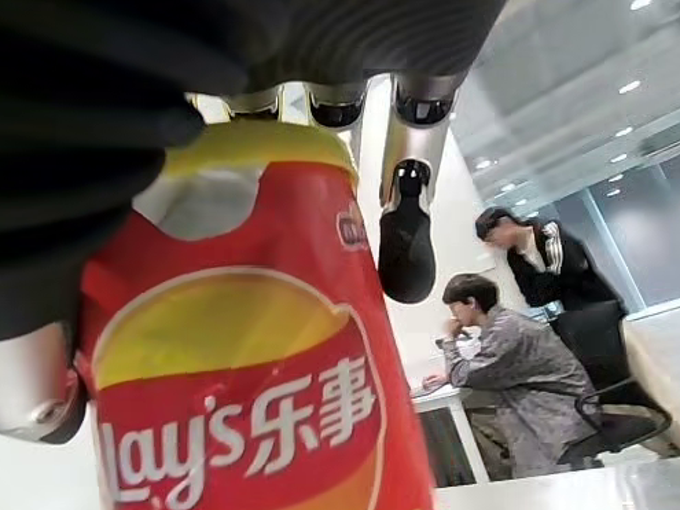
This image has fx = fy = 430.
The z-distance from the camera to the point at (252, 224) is 8 cm.
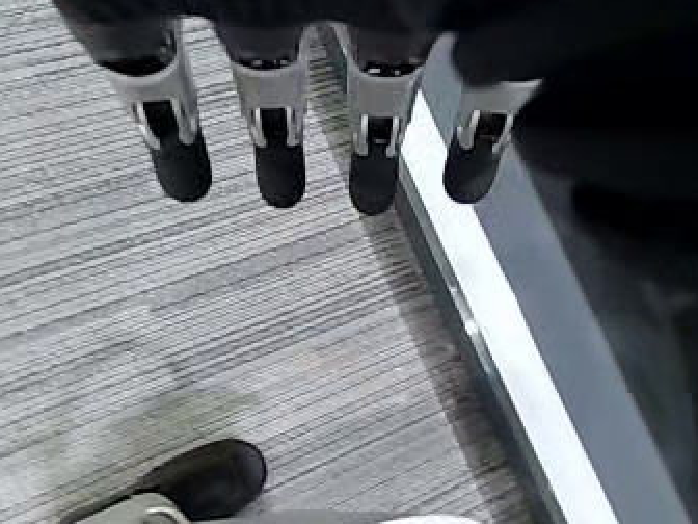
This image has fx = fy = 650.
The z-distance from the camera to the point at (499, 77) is 8 cm.
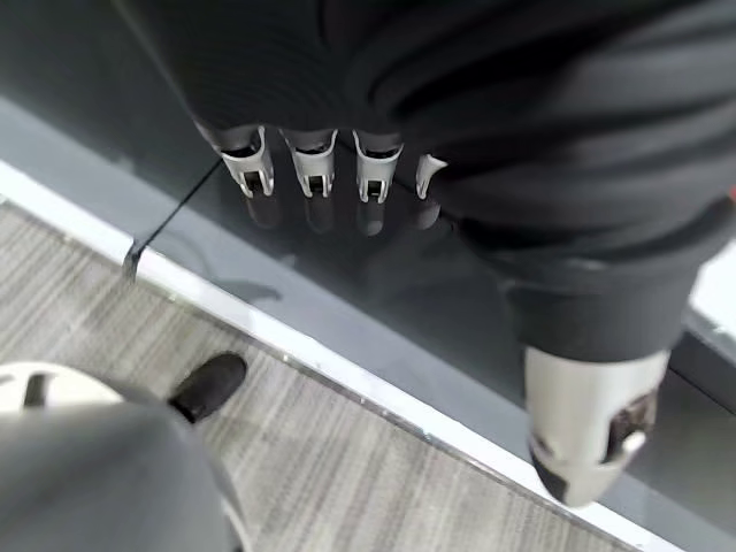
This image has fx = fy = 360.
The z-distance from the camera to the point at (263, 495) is 56 cm.
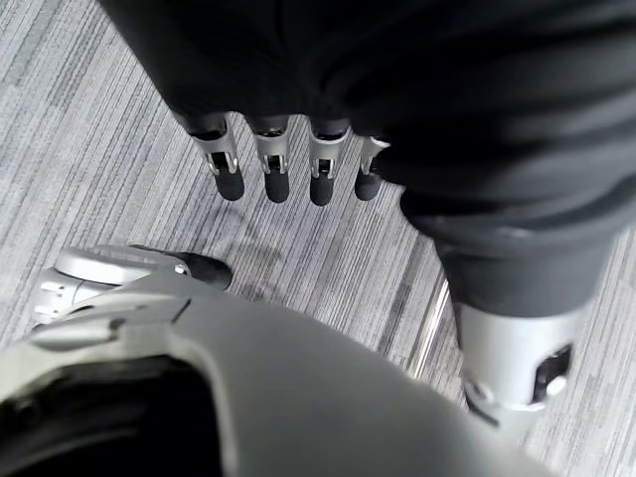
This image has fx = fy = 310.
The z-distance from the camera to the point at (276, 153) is 18 cm.
